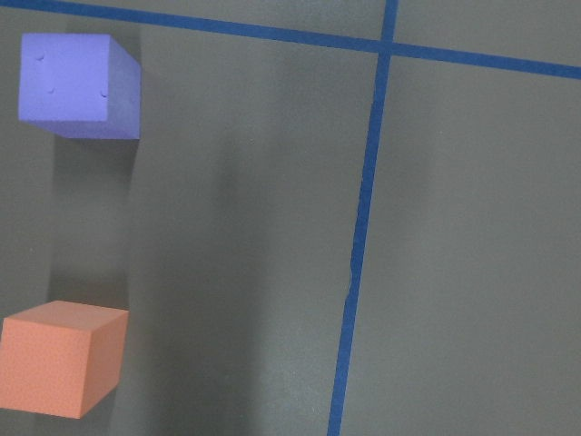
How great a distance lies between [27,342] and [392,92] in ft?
1.072

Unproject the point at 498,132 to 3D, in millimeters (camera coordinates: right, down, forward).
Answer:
(171, -69, 343)

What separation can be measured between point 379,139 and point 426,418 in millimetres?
231

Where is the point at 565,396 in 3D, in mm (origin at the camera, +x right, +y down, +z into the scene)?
(225, 148, 341)

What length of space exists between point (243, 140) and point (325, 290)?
14.0cm

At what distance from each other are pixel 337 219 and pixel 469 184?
112 millimetres

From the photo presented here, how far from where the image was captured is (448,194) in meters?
0.343

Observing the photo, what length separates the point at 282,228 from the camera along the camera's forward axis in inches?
13.53

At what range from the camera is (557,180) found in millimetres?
342

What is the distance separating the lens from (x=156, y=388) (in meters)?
0.343

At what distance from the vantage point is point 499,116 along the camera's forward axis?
1.125 feet

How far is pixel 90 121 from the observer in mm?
286

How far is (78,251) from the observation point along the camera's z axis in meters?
0.344

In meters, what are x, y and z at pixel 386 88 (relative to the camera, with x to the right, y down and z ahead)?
(0.078, -0.105, 0.344)

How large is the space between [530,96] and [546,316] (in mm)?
181

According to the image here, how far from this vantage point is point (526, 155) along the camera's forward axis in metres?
0.342

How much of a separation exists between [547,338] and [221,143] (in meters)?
0.311

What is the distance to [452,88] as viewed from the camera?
1.126ft
